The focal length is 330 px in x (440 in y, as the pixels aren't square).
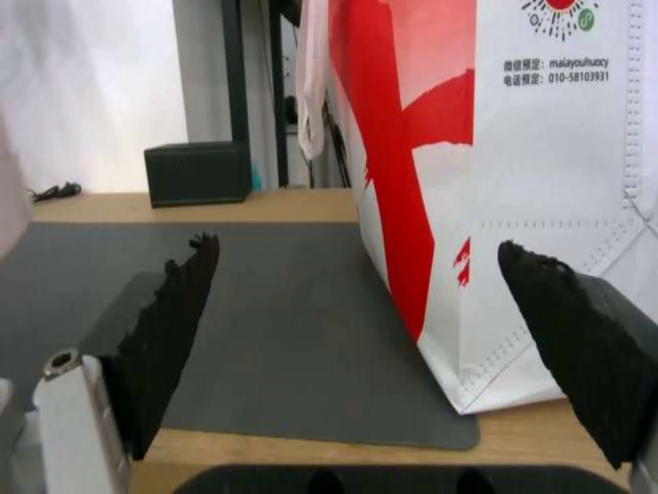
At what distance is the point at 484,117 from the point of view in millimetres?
197

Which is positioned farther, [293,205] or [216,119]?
[216,119]

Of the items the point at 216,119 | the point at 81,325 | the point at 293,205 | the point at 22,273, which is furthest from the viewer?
the point at 216,119

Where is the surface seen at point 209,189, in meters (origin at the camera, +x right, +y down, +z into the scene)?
(-0.264, -0.092, 0.720)

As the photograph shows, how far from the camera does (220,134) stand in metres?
1.046

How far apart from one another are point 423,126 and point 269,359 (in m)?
0.180

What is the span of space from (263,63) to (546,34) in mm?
1415

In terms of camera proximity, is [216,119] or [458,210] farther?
[216,119]

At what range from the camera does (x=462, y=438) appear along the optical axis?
204mm

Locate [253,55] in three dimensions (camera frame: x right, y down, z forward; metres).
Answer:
(-0.313, -0.572, 1.331)

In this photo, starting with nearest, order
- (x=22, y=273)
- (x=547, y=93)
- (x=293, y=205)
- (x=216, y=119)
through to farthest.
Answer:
(x=547, y=93) < (x=22, y=273) < (x=293, y=205) < (x=216, y=119)

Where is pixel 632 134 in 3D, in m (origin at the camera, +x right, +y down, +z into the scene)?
(0.183, -0.050, 0.200)

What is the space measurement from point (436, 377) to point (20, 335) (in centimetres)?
39.9

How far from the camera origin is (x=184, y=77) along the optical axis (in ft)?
2.759

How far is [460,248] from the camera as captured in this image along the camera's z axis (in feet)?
0.690

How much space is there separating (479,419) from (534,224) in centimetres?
10.0

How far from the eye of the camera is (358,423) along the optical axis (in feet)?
0.713

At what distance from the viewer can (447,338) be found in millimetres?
223

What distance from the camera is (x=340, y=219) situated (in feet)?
1.959

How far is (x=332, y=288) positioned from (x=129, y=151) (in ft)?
2.498

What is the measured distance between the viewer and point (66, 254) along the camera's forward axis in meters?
0.508

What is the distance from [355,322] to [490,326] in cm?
13.0
